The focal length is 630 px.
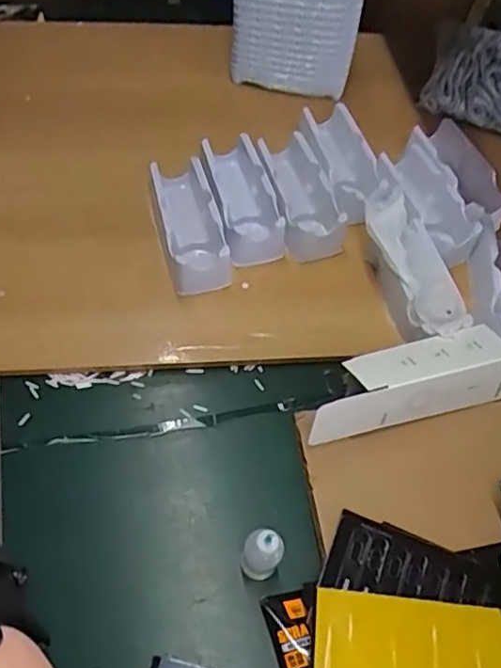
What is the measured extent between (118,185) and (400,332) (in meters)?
0.46

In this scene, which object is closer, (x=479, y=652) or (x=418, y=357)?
(x=479, y=652)

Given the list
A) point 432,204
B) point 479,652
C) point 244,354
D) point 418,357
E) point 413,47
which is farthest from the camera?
point 413,47

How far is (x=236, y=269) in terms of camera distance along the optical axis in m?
0.77

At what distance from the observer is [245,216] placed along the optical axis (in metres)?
0.80

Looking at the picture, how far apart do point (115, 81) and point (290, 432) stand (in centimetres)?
58.0

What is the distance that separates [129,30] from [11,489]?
0.65 metres

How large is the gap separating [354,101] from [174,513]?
0.70 meters

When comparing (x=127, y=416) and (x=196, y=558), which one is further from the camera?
(x=127, y=416)

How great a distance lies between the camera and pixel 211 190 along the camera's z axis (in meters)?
0.76

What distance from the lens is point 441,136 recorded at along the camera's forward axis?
900 millimetres

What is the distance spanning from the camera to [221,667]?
54.1 cm

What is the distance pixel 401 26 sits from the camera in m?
1.23

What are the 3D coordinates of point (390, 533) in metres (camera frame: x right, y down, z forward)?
(0.134, 0.191, 0.589)

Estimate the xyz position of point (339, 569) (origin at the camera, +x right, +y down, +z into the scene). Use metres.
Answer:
(0.082, 0.216, 0.563)

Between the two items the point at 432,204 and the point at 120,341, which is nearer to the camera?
the point at 120,341

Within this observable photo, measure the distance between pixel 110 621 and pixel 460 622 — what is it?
12.57 inches

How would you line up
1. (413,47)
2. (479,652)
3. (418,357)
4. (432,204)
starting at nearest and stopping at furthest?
(479,652) < (418,357) < (432,204) < (413,47)

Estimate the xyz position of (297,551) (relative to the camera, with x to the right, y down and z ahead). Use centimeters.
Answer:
(4.6, 21.4, 60.5)

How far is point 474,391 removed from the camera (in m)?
0.67

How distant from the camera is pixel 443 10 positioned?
127.5 cm

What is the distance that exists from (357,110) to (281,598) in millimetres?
750

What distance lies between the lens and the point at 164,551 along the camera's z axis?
23.52 inches
